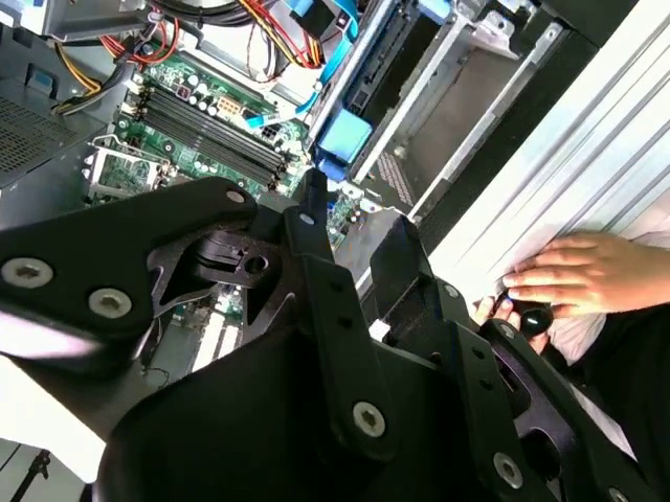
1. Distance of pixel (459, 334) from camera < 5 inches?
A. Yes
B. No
A
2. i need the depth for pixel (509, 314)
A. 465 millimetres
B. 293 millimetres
A
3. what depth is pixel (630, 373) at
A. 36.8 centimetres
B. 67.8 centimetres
B
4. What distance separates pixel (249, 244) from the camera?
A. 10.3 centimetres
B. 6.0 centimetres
A
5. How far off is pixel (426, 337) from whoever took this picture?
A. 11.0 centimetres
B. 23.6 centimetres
A
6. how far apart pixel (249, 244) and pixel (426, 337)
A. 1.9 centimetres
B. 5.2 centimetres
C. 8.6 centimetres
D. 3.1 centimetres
B
